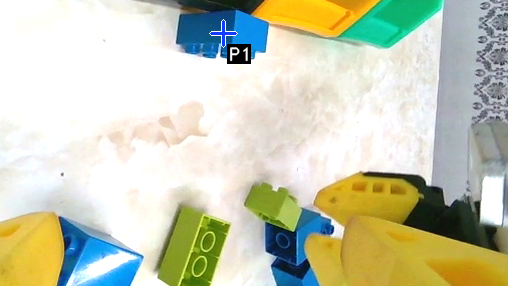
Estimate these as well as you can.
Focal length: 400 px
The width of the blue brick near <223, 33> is 26 mm.
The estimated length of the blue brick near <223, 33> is 56 mm.
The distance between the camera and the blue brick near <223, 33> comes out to 225 mm.
